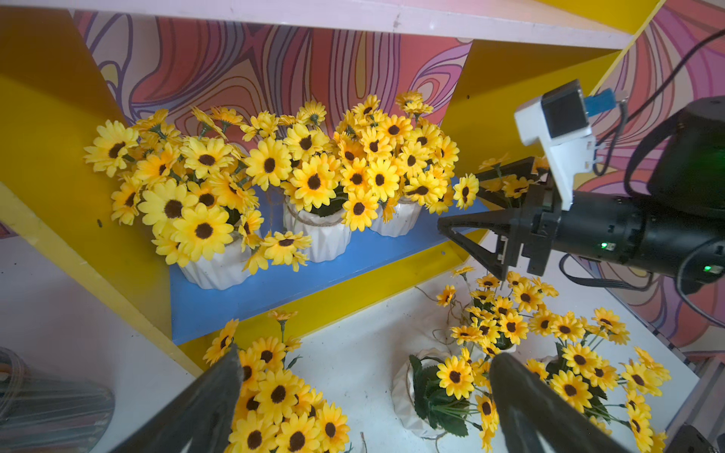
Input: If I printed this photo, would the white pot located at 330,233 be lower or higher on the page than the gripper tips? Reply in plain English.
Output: In the photo, the white pot located at 330,233 appears higher than the gripper tips.
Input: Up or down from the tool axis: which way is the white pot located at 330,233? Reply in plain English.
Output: It's down in the gripper's frame.
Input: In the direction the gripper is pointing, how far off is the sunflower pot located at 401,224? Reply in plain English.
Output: I'd say 26.4 cm.
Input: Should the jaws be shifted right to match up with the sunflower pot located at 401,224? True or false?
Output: True.
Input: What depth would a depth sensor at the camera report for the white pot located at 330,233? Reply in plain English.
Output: Estimated at 30.0 cm.
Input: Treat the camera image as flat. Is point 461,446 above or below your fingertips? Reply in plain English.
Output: Point 461,446 appears below the fingertips in the camera image.
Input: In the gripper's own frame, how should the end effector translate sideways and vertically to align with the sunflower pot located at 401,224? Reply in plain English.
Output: It's 5.4 cm right and 7.9 cm down.
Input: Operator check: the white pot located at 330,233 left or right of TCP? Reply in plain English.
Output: Hmm, left.
